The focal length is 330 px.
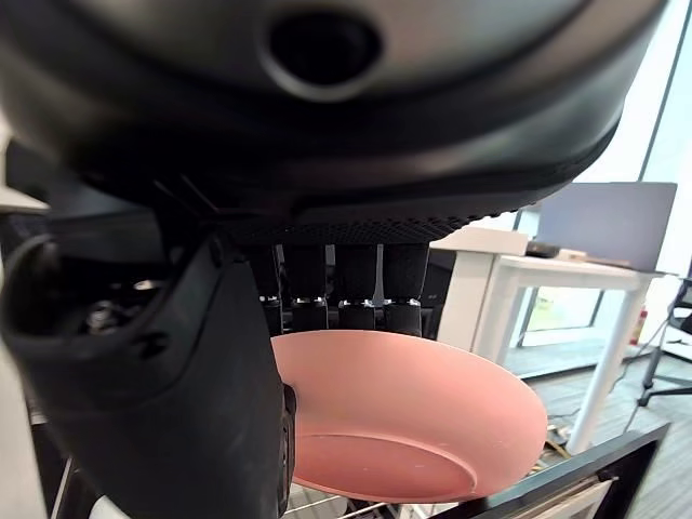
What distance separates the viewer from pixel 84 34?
39 millimetres

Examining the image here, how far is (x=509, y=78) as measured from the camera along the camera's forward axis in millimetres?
48

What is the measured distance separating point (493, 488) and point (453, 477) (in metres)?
0.022

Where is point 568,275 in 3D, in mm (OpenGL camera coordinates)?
(588, -11, -859)

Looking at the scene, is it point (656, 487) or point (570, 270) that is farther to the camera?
point (656, 487)

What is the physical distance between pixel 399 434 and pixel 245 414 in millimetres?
62

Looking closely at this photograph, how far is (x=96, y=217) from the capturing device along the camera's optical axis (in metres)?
0.047

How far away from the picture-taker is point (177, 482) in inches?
2.28

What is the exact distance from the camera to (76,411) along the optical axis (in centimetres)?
4.5

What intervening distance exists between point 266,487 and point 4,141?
16.8cm

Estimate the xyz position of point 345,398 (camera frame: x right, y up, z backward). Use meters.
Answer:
(0.000, -0.040, -0.103)

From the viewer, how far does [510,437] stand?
109 mm

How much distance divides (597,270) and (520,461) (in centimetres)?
96.3

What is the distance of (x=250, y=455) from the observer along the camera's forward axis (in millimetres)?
67

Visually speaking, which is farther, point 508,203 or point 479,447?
point 479,447

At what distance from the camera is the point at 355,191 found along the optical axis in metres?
0.061

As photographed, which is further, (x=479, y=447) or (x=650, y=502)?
(x=650, y=502)

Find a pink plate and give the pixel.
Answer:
(421, 422)
